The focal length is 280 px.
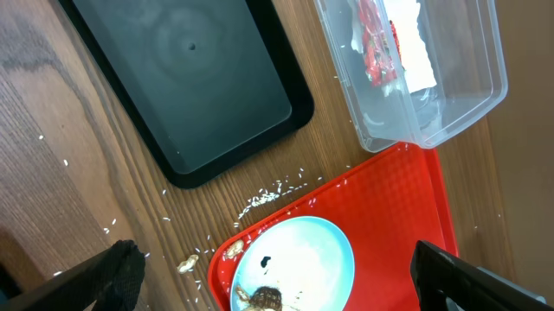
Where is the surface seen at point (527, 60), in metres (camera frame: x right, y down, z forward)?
(0.407, -0.155, 0.452)

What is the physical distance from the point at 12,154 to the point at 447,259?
0.347 m

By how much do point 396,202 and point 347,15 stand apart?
0.295 meters

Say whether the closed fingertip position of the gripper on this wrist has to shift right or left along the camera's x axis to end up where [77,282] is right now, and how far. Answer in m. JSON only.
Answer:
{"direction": "left", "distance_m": 0.047}

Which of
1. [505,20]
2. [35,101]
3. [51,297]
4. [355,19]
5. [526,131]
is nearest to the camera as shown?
[51,297]

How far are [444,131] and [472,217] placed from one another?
310 mm

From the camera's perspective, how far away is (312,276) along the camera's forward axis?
1.295 ft

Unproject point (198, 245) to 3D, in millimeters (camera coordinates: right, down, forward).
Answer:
(-94, 108, 336)

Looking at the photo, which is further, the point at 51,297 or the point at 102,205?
the point at 102,205

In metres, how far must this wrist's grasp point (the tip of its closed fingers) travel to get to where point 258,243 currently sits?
0.276

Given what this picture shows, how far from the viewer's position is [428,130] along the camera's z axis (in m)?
0.381

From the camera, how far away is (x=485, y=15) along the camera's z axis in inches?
14.47

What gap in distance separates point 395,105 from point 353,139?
0.086 meters

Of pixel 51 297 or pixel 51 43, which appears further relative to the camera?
pixel 51 43

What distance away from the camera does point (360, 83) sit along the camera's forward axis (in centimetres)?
38.9

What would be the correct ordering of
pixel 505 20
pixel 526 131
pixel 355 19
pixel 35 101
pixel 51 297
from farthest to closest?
pixel 526 131, pixel 505 20, pixel 355 19, pixel 35 101, pixel 51 297

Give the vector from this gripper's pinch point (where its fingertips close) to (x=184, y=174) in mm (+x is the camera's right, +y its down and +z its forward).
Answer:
(-105, -12, 227)

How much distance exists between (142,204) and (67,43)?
6.90 inches

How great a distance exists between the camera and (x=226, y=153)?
13.35 inches

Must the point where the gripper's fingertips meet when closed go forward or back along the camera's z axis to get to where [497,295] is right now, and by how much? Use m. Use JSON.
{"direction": "back", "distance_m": 0.036}

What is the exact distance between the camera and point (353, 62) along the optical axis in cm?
38.5

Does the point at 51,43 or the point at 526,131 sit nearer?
the point at 51,43

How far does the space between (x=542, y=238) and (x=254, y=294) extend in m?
0.594

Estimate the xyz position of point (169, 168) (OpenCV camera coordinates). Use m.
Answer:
(-0.121, 0.014, 0.315)

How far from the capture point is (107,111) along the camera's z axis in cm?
28.6

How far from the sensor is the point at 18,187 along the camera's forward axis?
26.3 centimetres

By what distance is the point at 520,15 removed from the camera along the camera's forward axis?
1.429 feet
